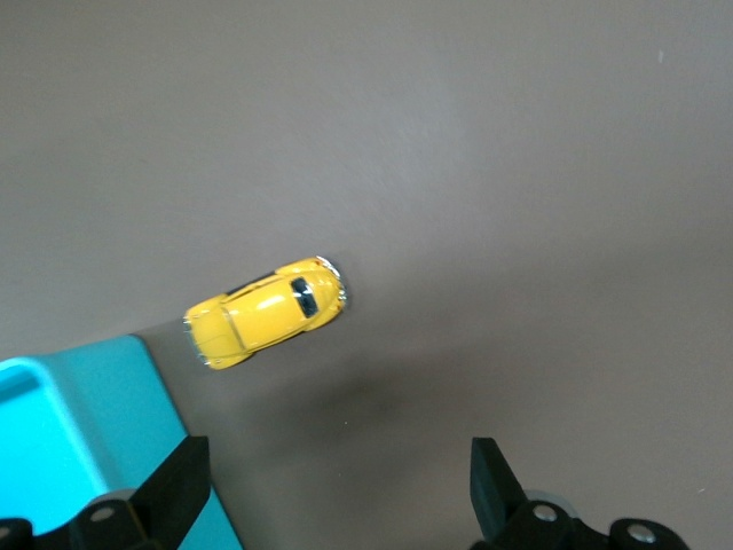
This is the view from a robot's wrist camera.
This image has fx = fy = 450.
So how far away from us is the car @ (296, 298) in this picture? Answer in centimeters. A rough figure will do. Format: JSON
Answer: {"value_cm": 28}
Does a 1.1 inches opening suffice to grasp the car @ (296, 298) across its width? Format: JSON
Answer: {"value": false}
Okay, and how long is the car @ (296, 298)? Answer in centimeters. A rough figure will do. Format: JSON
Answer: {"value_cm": 11}
